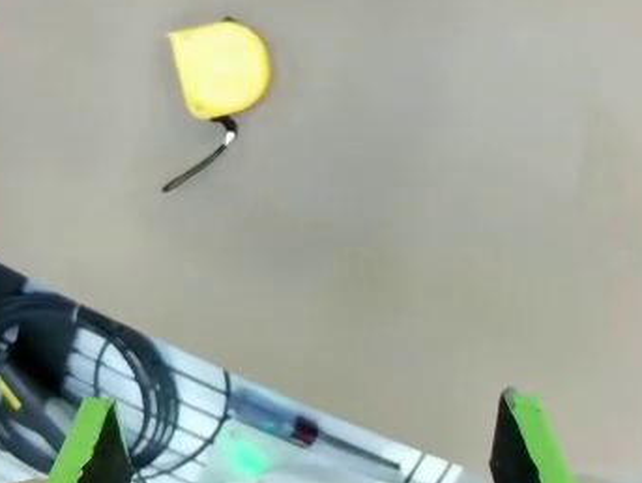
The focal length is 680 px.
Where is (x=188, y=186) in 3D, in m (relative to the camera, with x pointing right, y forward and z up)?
(-0.091, 0.457, 0.037)

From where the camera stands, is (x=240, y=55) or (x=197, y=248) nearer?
(x=240, y=55)

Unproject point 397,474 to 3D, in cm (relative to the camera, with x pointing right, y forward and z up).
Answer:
(7.8, 66.4, -23.7)

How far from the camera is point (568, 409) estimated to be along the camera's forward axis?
18.81 inches

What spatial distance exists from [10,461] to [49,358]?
170 millimetres

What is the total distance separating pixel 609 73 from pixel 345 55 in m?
0.18

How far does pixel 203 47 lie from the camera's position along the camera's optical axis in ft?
1.34

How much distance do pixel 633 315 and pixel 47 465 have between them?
60.3 centimetres

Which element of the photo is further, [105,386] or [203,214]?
[105,386]

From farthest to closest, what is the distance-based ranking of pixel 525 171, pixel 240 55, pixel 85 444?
pixel 525 171 → pixel 240 55 → pixel 85 444

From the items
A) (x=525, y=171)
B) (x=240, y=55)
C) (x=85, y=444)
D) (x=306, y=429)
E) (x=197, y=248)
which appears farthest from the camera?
(x=306, y=429)

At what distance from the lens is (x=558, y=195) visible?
0.44 metres

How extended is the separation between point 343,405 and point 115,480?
374mm

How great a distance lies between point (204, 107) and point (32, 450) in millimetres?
478

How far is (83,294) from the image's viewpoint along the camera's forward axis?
48.3 centimetres

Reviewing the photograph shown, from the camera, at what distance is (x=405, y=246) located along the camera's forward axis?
1.495ft

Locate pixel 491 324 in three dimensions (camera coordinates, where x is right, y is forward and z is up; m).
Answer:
(0.119, 0.465, -0.059)

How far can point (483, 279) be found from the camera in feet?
1.50

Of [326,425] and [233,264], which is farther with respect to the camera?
[326,425]

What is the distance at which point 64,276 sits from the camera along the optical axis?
481 millimetres

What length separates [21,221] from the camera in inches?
18.63

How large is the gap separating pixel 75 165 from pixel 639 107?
0.39 m

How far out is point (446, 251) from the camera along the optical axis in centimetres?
45.5
